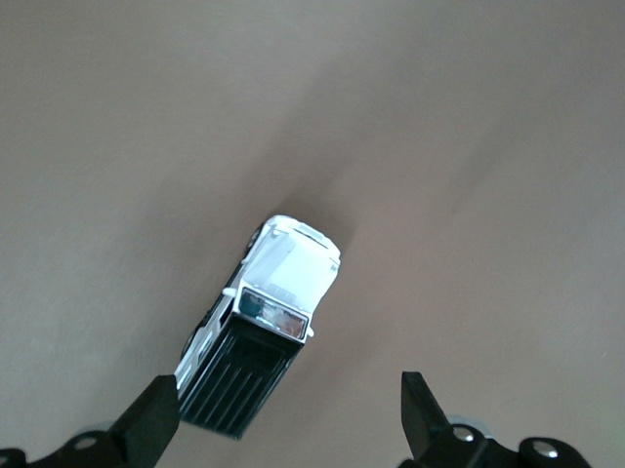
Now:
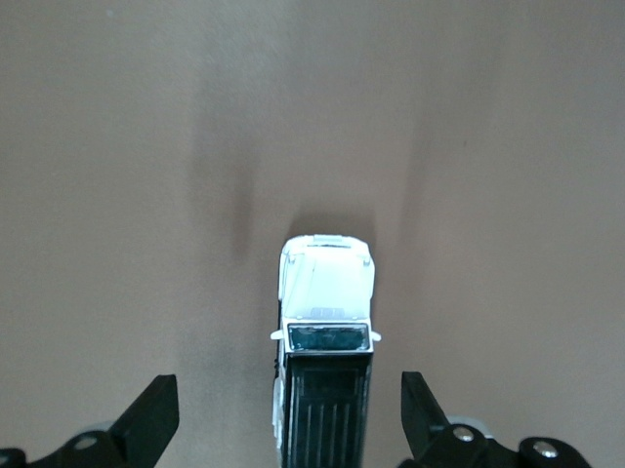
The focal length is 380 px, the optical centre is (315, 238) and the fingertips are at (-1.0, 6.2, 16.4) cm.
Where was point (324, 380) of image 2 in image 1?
[253, 349]
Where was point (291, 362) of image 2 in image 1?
[232, 321]
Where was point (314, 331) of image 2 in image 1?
[263, 304]
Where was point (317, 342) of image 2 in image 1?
[262, 315]
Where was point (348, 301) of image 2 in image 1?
[302, 292]
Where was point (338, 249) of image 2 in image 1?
[317, 244]
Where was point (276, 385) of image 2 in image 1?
[200, 333]
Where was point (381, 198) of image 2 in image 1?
[368, 219]
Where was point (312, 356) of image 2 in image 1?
[252, 324]
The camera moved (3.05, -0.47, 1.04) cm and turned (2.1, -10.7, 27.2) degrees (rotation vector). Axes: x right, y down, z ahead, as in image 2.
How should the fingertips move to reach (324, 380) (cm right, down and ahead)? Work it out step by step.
Match in image 1: (253, 349)
Lens distortion: small
With the camera's turn undone = (253, 349) rotated by (-2.1, 10.7, -27.2) degrees = (383, 364)
Disparity in x = 383 - 324 = 59 px
Pixels from centre = 383 - 315 = 68 px
Depth = (focal length · move right - pixels from centre · move ahead) / disparity = (380 · 3.05 - 68 · 1.04) / 59 = (1159 - 70.72) / 59 = 1088.28 / 59 = 18.4 cm
Right of the camera = (x - centre x) · depth / focal length = (324 - 315) · 18.4 / 380 = 0.4 cm
Down from the camera = (y - centre y) · depth / focal length = (380 - 238) · 18.4 / 380 = 6.9 cm
Offset = (right, down, depth) - fingertips = (0.4, 6.9, 18.4) - (-1.0, 6.2, 16.4) = (1.4, 0.7, 2.0) cm
If I closed now, would that point be between the fingertips? no
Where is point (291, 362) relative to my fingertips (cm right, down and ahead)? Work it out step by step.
Match in image 1: (232, 321)
Lens distortion: small
With the camera's turn undone = (232, 321) rotated by (-2.1, 10.7, -27.2) degrees = (351, 346)
Disparity in x = 351 - 291 = 60 px
Pixels from centre = 351 - 315 = 36 px
Depth = (focal length · move right - pixels from centre · move ahead) / disparity = (380 · 3.05 - 36 · 1.04) / 60 = (1159 - 37.44) / 60 = 1121.56 / 60 = 18.7 cm
Right of the camera = (x - centre x) · depth / focal length = (291 - 315) · 18.7 / 380 = -1.2 cm
Down from the camera = (y - centre y) · depth / focal length = (362 - 238) · 18.7 / 380 = 6.1 cm
Offset = (right, down, depth) - fingertips = (-1.2, 6.1, 18.7) - (-1.0, 6.2, 16.4) = (-0.2, -0.1, 2.3) cm
If I closed now, would that point be between the fingertips? no
